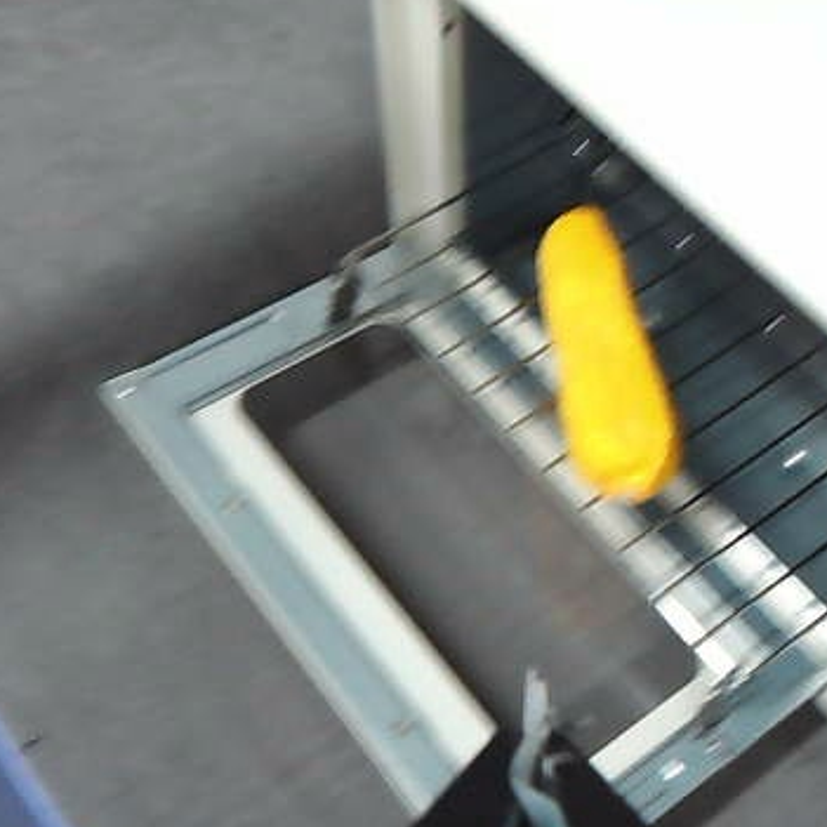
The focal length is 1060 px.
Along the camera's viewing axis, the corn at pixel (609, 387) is 39 centimeters out.
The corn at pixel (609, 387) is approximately 4 centimeters in width.
